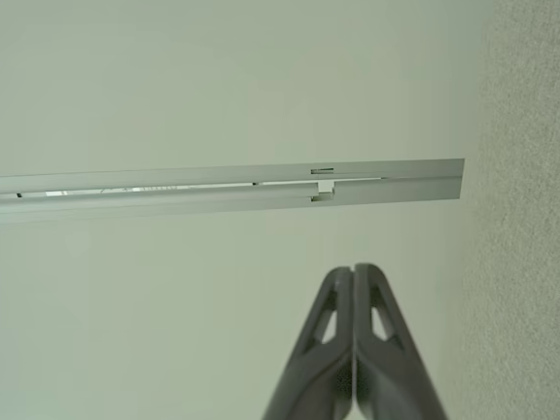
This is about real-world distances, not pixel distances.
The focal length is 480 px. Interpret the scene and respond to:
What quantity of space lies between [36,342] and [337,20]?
0.770 m

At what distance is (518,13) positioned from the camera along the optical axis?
0.894 feet

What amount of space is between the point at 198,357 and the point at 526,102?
80.6 centimetres

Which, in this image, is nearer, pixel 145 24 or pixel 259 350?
pixel 145 24

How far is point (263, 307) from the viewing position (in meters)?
0.873

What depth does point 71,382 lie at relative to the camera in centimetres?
96.6

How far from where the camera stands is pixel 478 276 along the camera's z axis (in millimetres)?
346

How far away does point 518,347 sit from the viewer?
270mm

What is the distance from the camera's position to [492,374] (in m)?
0.315

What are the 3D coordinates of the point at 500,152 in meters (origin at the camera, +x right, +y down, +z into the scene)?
(0.143, -0.038, 0.302)

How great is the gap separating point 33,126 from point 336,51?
0.456m

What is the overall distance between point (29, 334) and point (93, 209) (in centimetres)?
30.7

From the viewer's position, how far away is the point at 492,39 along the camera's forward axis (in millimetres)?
315

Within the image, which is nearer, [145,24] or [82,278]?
[145,24]

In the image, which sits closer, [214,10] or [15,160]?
[214,10]

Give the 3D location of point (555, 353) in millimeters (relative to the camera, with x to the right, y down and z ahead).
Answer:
(140, 73, 227)

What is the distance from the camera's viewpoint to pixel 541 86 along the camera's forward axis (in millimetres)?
245

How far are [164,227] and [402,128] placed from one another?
407 millimetres

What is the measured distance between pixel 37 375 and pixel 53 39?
63.1cm

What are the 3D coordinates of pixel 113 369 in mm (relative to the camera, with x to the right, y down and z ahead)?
(-318, 309, 946)

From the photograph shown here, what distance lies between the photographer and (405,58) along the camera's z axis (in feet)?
2.171
